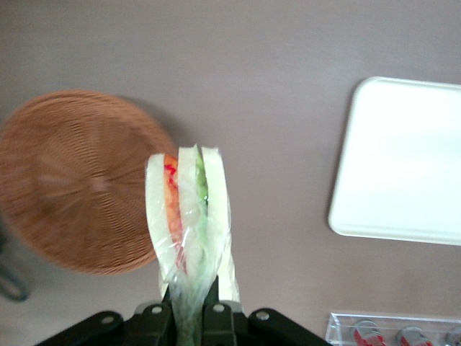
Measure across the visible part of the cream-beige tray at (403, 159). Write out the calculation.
Real size: about 27.1 cm
Opposite edges: (393, 239), (407, 80)
Apparent size = sqrt((407 - 393)^2 + (239 - 80)^2) = 160 px
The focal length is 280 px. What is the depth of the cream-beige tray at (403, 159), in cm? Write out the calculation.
Distance = focal length * real size / apparent size = 280 * 27.1 / 160 = 47.4 cm
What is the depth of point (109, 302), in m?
0.54
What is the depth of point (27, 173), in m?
0.44
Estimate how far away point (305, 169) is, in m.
0.47
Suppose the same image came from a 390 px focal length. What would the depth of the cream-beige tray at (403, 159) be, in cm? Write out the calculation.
Distance = focal length * real size / apparent size = 390 * 27.1 / 160 = 66.1 cm
